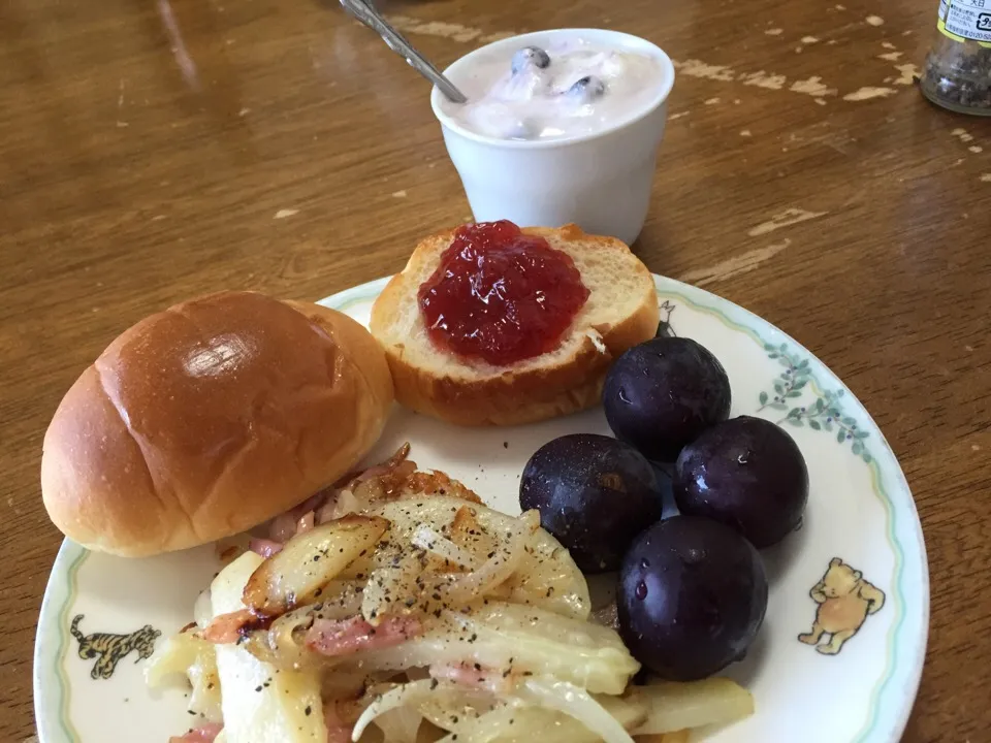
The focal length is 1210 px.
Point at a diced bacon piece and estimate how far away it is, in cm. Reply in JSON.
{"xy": [359, 635], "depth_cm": 27.4}
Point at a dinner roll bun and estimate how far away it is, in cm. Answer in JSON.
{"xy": [212, 422], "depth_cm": 30.9}
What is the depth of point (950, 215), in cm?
40.3
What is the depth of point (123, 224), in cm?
45.9
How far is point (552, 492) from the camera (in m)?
0.301
